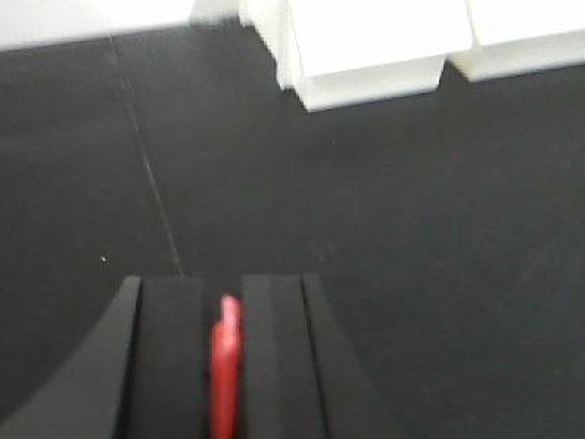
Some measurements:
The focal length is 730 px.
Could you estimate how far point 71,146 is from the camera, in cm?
61 cm

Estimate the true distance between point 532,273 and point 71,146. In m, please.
0.37 m

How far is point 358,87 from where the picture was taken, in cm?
65 cm

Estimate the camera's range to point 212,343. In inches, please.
4 in

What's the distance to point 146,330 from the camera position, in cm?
10 cm

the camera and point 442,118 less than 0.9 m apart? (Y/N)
Y

